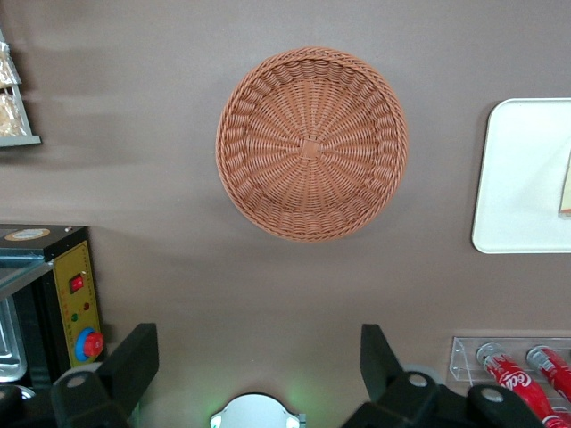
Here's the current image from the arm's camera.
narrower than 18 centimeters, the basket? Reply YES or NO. NO
